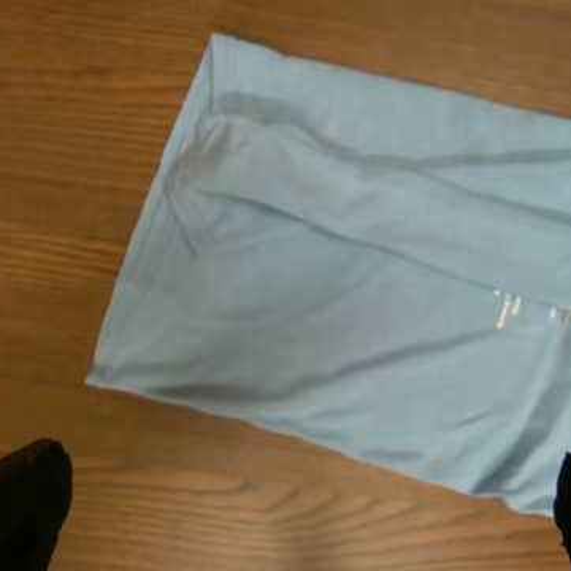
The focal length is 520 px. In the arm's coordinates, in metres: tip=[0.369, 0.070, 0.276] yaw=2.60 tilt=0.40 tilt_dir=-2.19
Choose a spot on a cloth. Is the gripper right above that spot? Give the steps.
Cloth: pixel (448, 283)
Where the gripper would land: (303, 312)
Error right in the image ~ 0.105 m
Error up in the image ~ 0.023 m
Image right, in the arm's axes = (cos(yaw), sin(yaw)) = (cos(2.60), sin(2.60)) = (-0.857, 0.516)
Image up, in the arm's axes = (-sin(yaw), cos(yaw)) = (-0.516, -0.857)
Move = error right * image right + error up * image up = 0.105 * (-0.857, 0.516) + 0.023 * (-0.516, -0.857) = (-0.102, 0.034) m
New position = tip + move = (0.369, 0.070) + (-0.102, 0.034) = (0.267, 0.104) m
Length of the move = sqrt((-0.102)**2 + 0.034**2) = 0.108 m
Lined up (within 0.02 m)? 0.108 >= 0.02, so no
